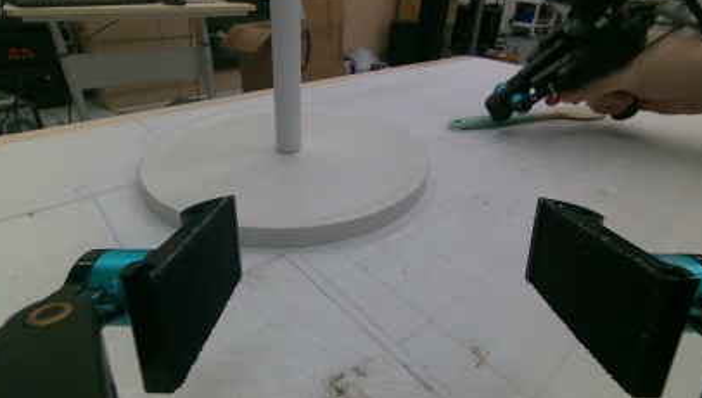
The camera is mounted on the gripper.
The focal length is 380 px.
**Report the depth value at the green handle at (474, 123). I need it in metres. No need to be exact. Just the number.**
0.40

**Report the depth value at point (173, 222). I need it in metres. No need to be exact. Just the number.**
0.22

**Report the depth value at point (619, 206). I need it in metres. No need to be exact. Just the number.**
0.27

